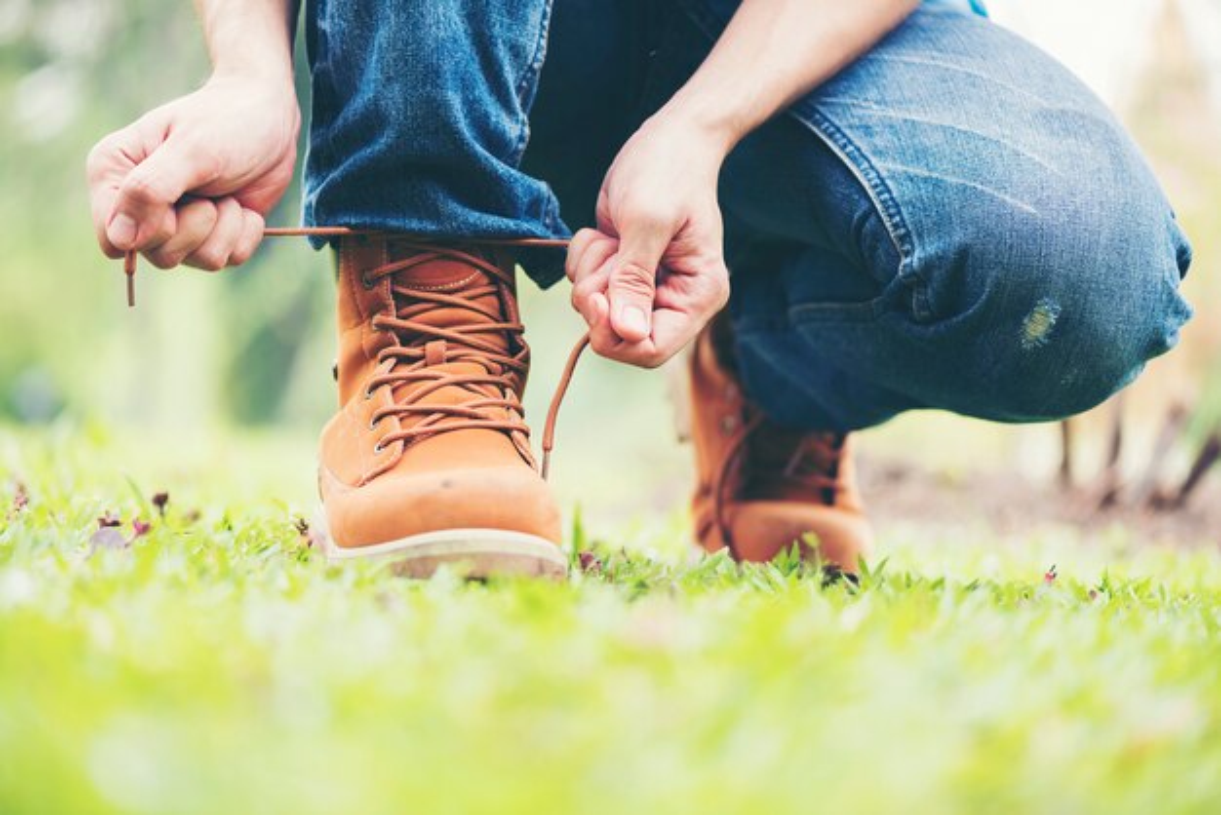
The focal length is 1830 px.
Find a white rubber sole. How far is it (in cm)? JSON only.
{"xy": [459, 554], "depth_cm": 80.9}
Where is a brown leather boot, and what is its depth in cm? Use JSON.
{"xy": [432, 416], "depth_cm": 85.1}
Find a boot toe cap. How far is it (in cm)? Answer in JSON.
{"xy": [439, 505], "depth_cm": 81.5}
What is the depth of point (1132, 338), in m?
0.953
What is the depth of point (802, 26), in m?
0.924
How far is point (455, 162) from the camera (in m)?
0.850
